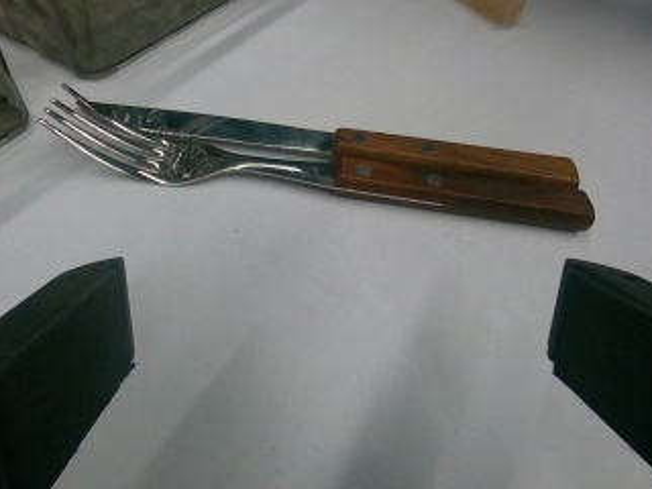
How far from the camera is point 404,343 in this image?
138 mm

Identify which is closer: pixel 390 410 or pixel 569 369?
pixel 569 369

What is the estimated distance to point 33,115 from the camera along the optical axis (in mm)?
174

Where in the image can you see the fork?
(164, 161)

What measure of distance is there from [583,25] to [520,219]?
197mm

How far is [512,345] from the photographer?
14.3 cm

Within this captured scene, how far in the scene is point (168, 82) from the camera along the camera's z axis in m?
0.198

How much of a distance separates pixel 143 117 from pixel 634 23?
0.316m

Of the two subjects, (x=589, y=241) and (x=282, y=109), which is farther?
(x=282, y=109)

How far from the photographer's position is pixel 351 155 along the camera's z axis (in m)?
0.172

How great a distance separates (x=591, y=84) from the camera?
246 mm

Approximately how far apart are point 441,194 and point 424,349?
5.9cm

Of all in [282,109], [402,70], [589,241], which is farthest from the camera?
[402,70]

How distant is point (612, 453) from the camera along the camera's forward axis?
128 mm

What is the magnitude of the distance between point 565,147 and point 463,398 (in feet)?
0.454

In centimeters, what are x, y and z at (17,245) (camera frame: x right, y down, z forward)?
(-10.1, 0.0, 13.8)

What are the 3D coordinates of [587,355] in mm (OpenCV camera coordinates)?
(48, 20, 83)

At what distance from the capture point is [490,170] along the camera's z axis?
17.5cm
